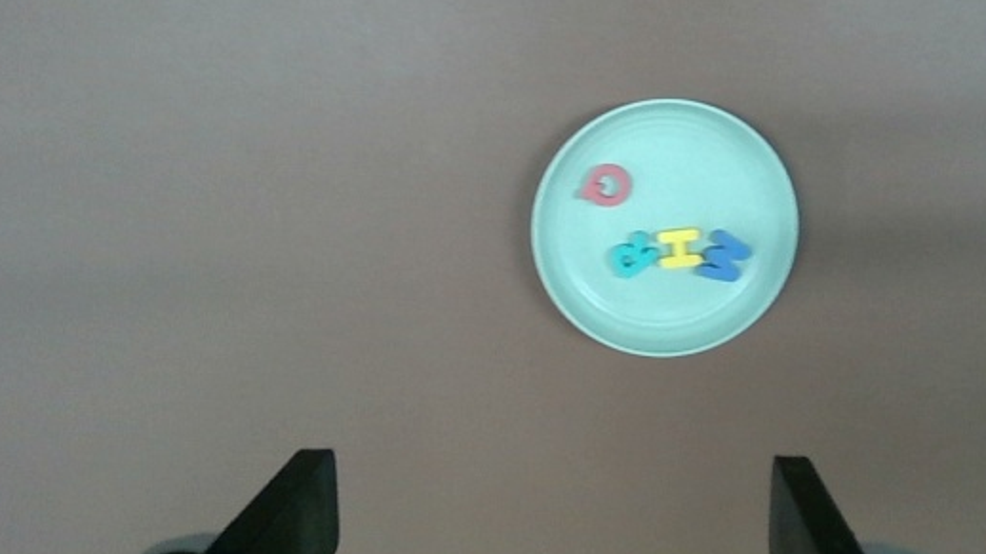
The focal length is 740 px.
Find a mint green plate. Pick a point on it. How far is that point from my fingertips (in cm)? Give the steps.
Where the fingertips would meet: pixel (555, 492), depth ≈ 16.4 cm
Mint green plate: pixel (703, 172), depth ≈ 56.9 cm
Forward = object depth − fingertip depth = 56.9 − 16.4 = 40.5 cm
Right of the fingertips ≈ 8.8 cm
Down from the fingertips ≈ -9.4 cm
Total distance = √(forward² + right² + down²) = √(40.5² + 8.8² + (-9.4)²) = 42.5 cm
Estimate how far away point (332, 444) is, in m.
0.617
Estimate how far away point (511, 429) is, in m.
0.617
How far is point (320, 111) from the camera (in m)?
0.560
